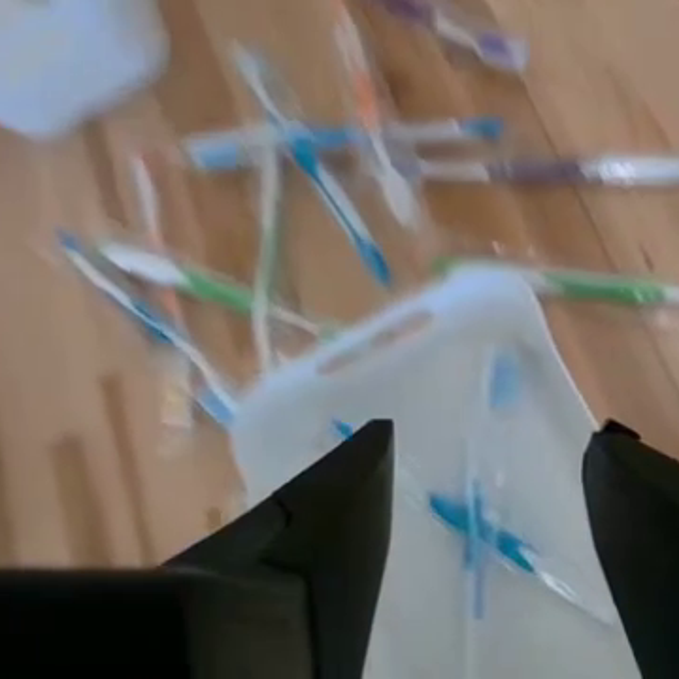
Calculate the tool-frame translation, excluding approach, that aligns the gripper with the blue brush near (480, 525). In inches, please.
right 0.5 in and down 5.1 in
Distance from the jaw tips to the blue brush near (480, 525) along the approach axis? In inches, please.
5.9 in
